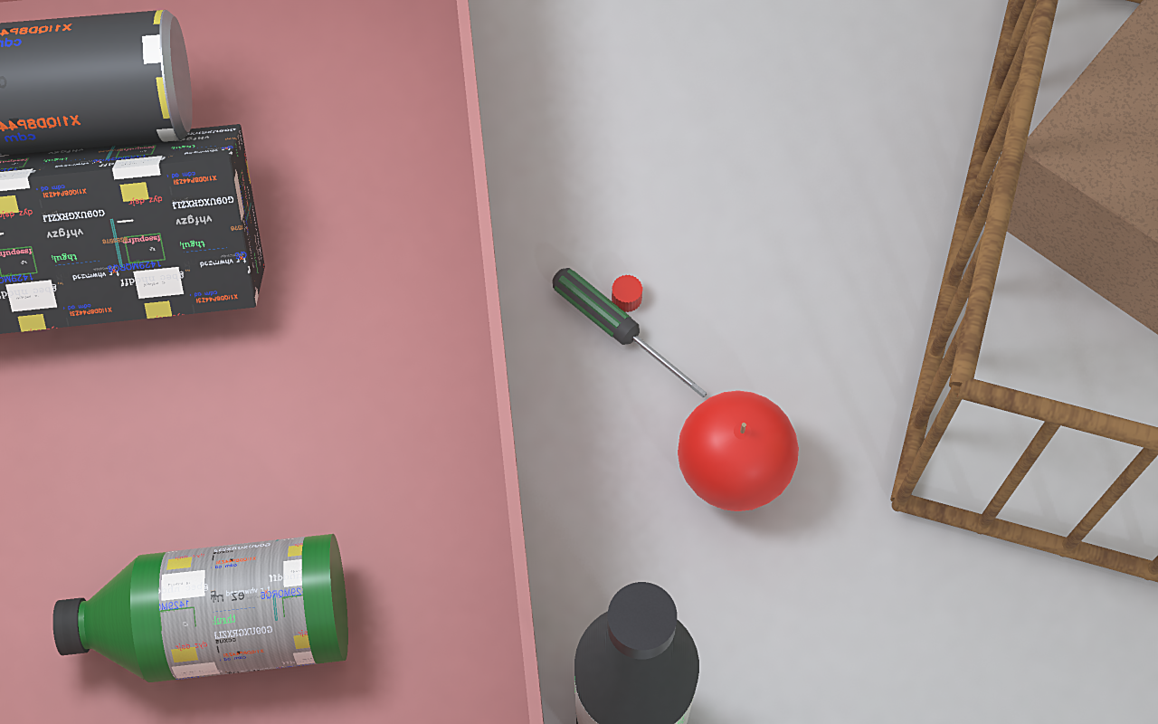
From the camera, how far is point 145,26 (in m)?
0.960

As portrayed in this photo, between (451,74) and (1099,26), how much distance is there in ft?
1.392

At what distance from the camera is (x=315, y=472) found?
100.8cm

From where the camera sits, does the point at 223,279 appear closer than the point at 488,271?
No

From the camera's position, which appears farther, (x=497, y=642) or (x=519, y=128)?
(x=519, y=128)

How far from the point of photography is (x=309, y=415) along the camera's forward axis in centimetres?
102.2

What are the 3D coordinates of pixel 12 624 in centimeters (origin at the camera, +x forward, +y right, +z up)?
(97.3, -32.0, -14.8)

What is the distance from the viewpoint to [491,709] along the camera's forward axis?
953 mm

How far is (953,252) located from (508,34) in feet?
1.052

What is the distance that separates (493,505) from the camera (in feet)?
3.278

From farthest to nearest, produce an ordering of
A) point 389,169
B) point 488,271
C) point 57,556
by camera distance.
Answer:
point 389,169 → point 57,556 → point 488,271

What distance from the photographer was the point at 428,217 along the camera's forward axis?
42.23 inches

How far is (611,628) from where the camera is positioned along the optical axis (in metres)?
0.738

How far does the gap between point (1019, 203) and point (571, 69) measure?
29.7cm

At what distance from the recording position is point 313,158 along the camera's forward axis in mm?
1089

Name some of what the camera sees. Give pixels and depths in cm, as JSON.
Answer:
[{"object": "bottle", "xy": [636, 662], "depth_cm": 75.7}]

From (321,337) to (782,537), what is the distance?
30.0 centimetres

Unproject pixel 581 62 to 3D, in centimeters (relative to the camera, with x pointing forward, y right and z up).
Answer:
(111.9, 0.1, 19.4)
